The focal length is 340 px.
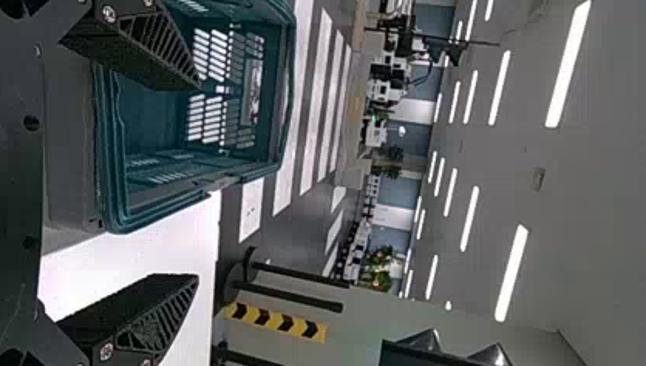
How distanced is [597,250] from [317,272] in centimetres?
493.1

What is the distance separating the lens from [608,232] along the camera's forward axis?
96.72 inches

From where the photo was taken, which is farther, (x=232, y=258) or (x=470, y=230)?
(x=470, y=230)

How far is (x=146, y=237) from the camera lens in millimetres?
451

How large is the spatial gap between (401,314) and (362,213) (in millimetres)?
10305

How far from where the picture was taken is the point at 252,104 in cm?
47.4

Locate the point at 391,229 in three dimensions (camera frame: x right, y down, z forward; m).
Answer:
(2.605, 1.761, 12.734)

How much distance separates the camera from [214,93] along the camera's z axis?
18.23 inches

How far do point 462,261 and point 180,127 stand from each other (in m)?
6.50

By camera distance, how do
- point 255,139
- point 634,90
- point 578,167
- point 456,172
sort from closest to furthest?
1. point 255,139
2. point 634,90
3. point 578,167
4. point 456,172

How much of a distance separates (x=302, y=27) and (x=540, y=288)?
345.7 cm

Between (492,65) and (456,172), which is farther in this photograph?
(456,172)

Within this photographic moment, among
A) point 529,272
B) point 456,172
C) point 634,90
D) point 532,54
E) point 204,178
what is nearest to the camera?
point 204,178

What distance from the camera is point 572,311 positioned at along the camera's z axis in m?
2.69

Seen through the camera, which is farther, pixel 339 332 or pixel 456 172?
pixel 456 172

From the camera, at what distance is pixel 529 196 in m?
3.87

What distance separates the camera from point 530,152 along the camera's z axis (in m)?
4.06

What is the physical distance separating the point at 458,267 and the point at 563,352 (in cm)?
391.7

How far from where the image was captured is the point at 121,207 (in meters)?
0.19

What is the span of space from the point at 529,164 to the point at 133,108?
14.919ft

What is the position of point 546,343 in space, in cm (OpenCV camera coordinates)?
(178.4, 128.7, 265.6)

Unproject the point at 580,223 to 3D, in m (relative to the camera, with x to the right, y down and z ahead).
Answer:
(2.177, 0.341, 2.810)

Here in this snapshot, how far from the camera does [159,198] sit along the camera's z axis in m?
0.24
